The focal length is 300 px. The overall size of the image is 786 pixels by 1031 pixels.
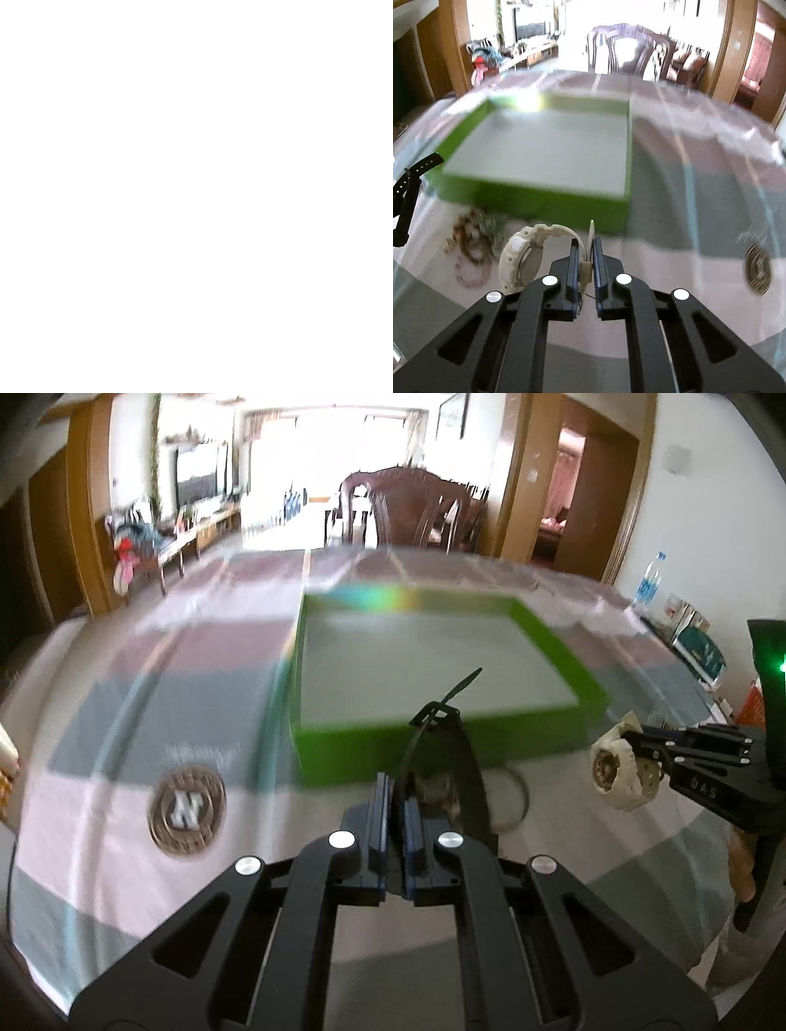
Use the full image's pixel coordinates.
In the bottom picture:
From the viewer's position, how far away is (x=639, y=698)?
36.5 centimetres

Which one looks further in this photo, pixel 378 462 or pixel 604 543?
pixel 378 462

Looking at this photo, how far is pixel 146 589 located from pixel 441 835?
352.7 centimetres

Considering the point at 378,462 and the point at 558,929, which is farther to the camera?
the point at 378,462

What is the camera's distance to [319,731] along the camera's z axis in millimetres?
180

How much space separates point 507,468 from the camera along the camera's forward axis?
1.613m

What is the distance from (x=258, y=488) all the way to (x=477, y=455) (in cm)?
394.7

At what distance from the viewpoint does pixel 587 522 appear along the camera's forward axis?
2.219 metres

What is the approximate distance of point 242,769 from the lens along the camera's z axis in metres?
0.226

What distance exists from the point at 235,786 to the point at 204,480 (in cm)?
506.7

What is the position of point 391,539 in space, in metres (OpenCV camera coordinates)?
(-0.006, -0.577, 0.947)

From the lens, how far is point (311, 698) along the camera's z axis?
11.48 inches

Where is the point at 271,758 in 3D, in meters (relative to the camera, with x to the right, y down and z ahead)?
(-0.102, 0.046, 0.239)

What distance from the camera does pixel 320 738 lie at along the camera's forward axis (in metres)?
0.184

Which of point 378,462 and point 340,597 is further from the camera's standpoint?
point 378,462

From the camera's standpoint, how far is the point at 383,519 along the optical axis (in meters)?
0.907

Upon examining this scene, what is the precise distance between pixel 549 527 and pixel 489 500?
2.615 meters
